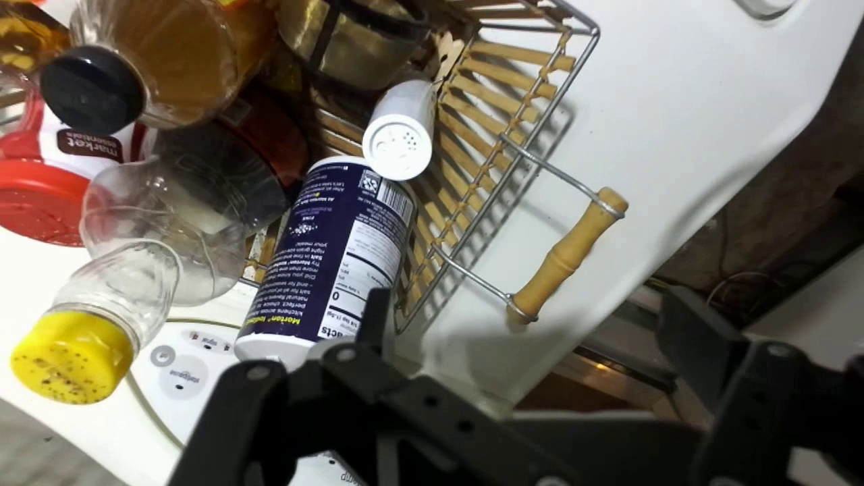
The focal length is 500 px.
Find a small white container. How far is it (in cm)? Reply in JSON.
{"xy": [397, 137], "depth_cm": 28.6}
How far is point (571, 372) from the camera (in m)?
1.730
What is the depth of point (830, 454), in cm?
11.5
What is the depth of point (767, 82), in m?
0.399
